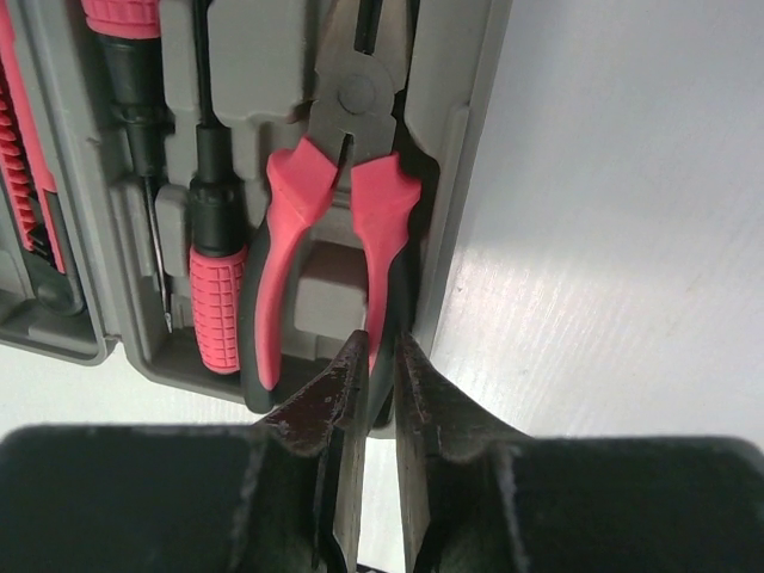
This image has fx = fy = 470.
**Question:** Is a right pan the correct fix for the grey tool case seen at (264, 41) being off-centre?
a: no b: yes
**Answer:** a

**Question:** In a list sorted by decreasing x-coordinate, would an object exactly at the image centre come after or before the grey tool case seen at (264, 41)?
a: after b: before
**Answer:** b

